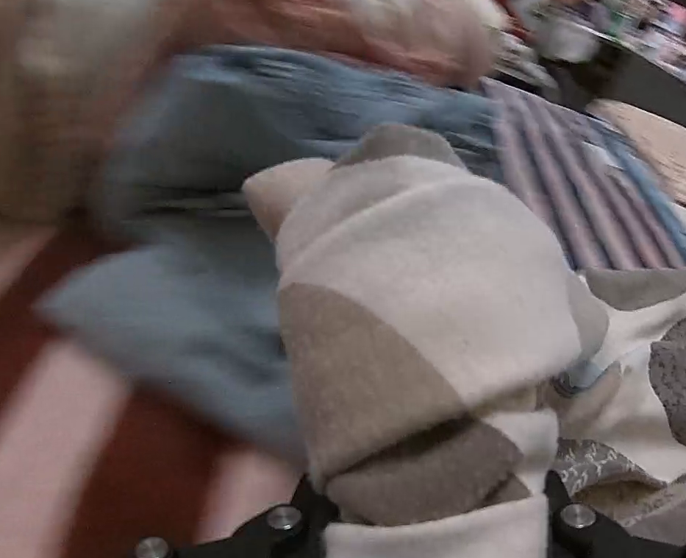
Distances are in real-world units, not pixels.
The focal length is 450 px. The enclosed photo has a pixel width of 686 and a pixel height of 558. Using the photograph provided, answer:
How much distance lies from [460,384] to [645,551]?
0.162 ft

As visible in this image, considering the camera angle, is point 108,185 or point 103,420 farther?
point 108,185

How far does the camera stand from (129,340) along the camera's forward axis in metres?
0.208

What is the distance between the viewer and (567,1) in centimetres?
216.1

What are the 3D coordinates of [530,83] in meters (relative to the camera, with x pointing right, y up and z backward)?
(0.785, 0.884, -1.740)

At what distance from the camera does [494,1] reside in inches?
64.58

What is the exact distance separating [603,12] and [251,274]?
275.7cm

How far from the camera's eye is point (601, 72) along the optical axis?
1.367m

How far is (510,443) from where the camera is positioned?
65 mm

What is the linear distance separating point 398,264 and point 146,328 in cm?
17.4

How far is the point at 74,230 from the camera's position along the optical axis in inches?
11.38

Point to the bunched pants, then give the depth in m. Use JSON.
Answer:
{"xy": [434, 334], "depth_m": 0.069}

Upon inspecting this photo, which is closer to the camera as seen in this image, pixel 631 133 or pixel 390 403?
pixel 390 403

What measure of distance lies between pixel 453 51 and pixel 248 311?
658 millimetres

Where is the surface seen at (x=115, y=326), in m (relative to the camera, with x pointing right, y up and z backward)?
(-0.118, -0.021, -0.210)

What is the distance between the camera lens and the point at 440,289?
7.1 cm

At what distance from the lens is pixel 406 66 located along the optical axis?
326mm

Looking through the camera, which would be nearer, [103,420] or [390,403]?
[390,403]
